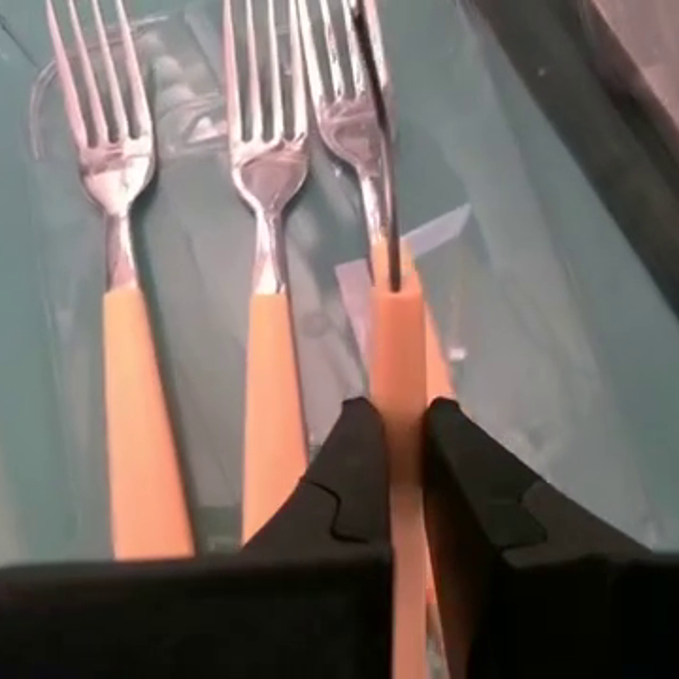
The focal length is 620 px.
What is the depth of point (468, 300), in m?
0.173
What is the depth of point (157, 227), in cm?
17.7
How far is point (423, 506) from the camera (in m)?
0.088
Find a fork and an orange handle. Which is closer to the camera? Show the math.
Fork: pixel (115, 138), depth ≈ 18.5 cm
Orange handle: pixel (274, 430), depth ≈ 15.4 cm
Depths: 15.4 < 18.5
Closer: orange handle
